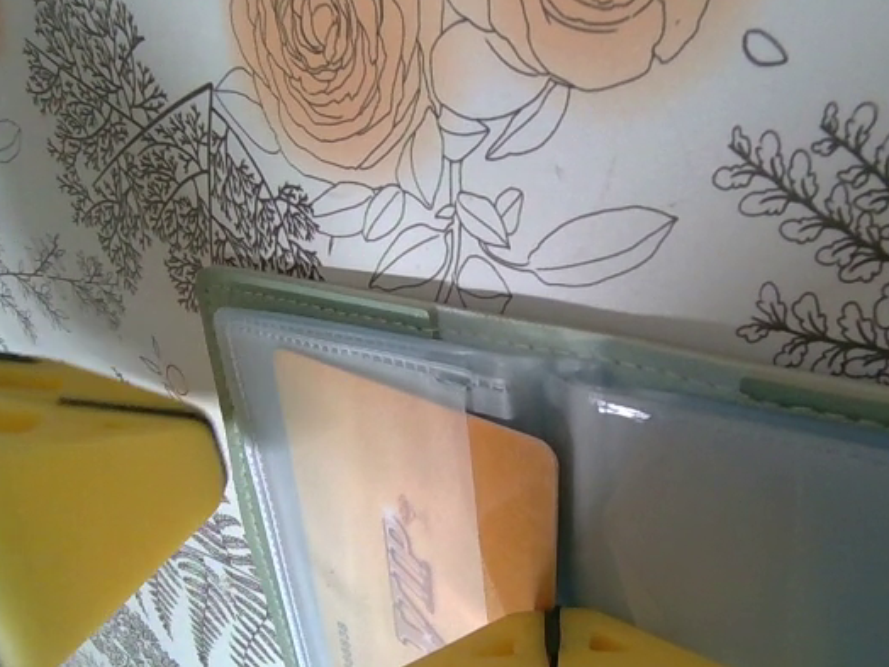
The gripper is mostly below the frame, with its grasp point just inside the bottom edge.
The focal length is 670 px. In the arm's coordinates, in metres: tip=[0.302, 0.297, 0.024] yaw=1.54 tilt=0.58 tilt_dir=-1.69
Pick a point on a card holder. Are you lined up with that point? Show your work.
Card holder: pixel (864, 545)
Where the gripper would land: (589, 599)
Offset right in the image ≈ 0.036 m
Offset up in the image ≈ 0.026 m
Image right, in the arm's axes = (cos(yaw), sin(yaw)) = (cos(1.54), sin(1.54)) = (0.031, 1.000)
Image up, in the arm's axes = (-sin(yaw), cos(yaw)) = (-1.000, 0.031)
Move = offset right × image right + offset up × image up = 0.036 × (0.031, 1.000) + 0.026 × (-1.000, 0.031) = (-0.025, 0.037) m
Goal = tip + move = (0.302, 0.297) + (-0.025, 0.037) = (0.277, 0.334) m
Distance to move = √((-0.025)² + 0.037²) = 0.045 m
Lined up (within 0.02 m)? 0.045 ≥ 0.02, so no
